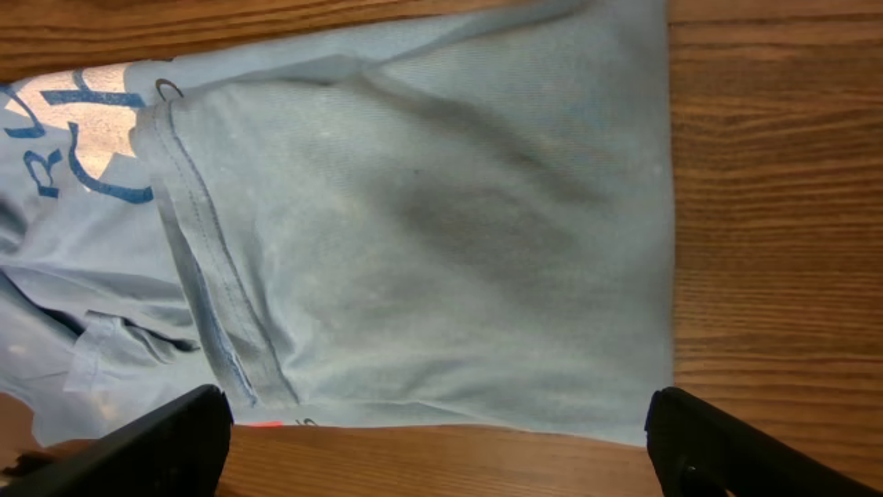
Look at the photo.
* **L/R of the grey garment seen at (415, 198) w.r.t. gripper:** Left.
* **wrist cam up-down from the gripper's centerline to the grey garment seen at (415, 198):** 1.0 cm up.
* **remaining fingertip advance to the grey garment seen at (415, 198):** 11.2 cm.
